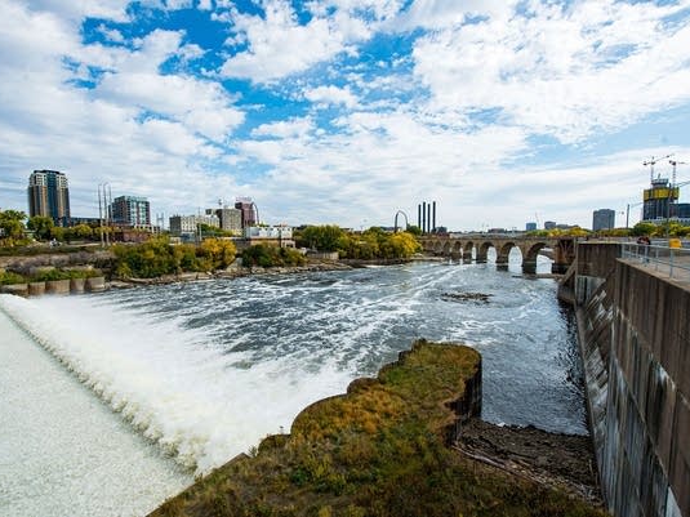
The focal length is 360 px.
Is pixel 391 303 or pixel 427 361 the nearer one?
pixel 427 361

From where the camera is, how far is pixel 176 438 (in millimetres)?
14294

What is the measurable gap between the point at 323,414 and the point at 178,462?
5.61m

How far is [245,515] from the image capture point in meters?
8.39

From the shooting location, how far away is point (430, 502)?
28.2 feet

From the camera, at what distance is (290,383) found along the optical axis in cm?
2104

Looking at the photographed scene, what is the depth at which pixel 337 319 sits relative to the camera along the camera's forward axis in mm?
38697

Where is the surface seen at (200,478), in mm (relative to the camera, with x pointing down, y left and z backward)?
(6720, 4400, -10877)

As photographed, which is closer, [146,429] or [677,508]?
[677,508]

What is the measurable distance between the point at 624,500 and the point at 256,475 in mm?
10239

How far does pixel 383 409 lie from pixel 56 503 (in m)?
11.1

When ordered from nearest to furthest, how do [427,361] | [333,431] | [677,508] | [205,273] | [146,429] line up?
[677,508]
[333,431]
[146,429]
[427,361]
[205,273]

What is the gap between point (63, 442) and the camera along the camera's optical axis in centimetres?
1427

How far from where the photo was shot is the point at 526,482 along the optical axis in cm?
1004

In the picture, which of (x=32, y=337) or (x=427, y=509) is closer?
(x=427, y=509)

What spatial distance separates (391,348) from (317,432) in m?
16.9

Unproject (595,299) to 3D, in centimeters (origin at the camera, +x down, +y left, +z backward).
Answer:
(367, -2181, -3242)

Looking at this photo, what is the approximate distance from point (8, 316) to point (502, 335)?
159 ft

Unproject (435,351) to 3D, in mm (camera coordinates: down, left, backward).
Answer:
(5033, -4825, -19668)

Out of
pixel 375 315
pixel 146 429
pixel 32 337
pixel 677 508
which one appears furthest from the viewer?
pixel 375 315

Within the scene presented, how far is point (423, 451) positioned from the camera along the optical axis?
1093cm

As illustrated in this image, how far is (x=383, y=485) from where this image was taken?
30.5 feet

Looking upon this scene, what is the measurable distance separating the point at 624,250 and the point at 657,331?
1196 cm
